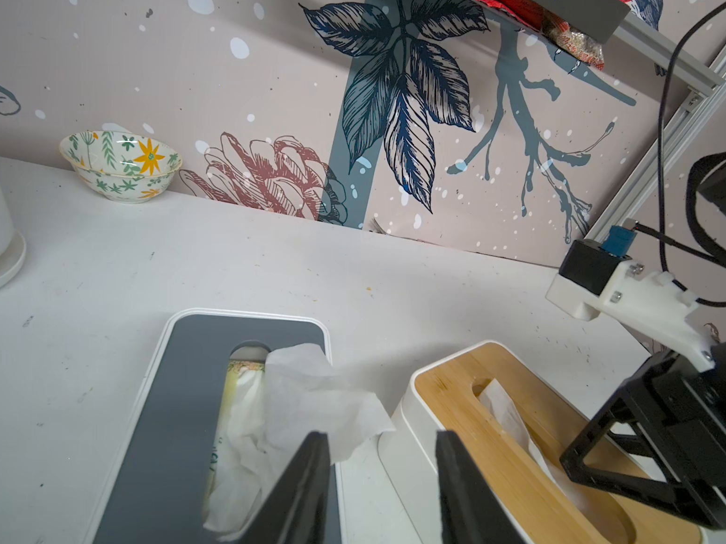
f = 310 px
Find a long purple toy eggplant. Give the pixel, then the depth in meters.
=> long purple toy eggplant not visible
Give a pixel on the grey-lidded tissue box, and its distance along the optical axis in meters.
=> 186,380, 0.22 metres
